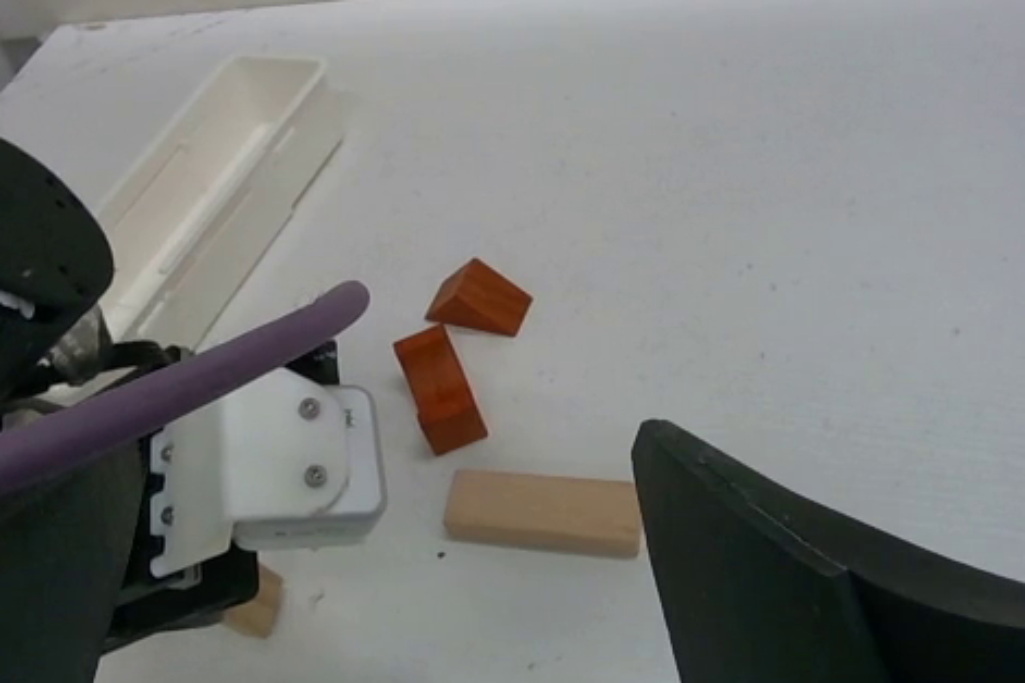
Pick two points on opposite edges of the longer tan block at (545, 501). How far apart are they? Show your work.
Physical size ≈ 3.3 cm
Edge pixels: (541, 547), (548, 476)
Apparent size = √((548 − 541)² + (547 − 476)²) = 71 px
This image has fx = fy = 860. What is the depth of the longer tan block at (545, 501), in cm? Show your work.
Distance = focal length × physical size ÷ apparent size = 860 × 3.3 ÷ 71 = 40.0 cm
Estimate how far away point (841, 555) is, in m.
0.085
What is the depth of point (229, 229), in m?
0.543
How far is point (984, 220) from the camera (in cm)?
43.4
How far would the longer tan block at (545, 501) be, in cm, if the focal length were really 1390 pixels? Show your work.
Distance = focal length × physical size ÷ apparent size = 1390 × 3.3 ÷ 71 = 64.6 cm
